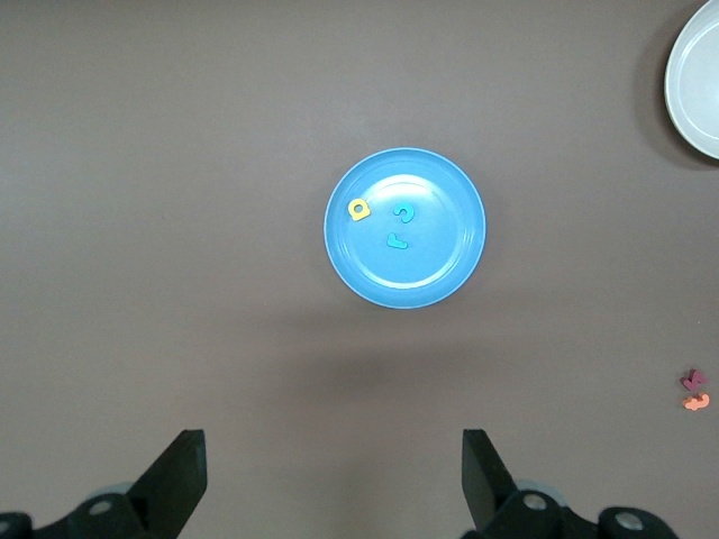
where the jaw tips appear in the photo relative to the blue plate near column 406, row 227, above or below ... Below
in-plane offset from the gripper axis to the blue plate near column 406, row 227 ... Right by 6.4 centimetres; up by 8.7 centimetres
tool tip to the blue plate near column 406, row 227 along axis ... 39.5 centimetres
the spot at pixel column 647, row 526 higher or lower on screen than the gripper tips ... Lower
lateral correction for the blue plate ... Right
